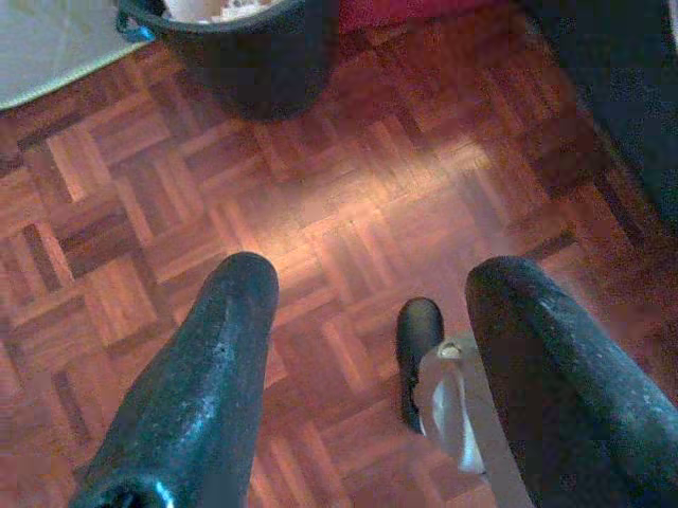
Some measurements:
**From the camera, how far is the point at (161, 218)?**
68.3 cm.

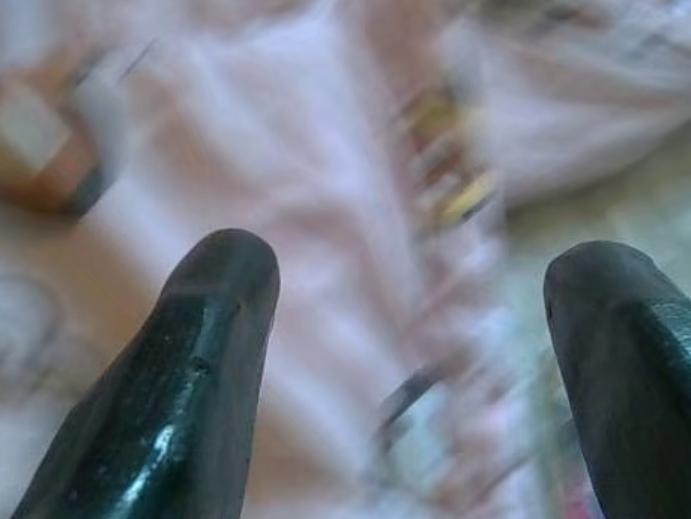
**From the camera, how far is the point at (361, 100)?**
30.9 cm.

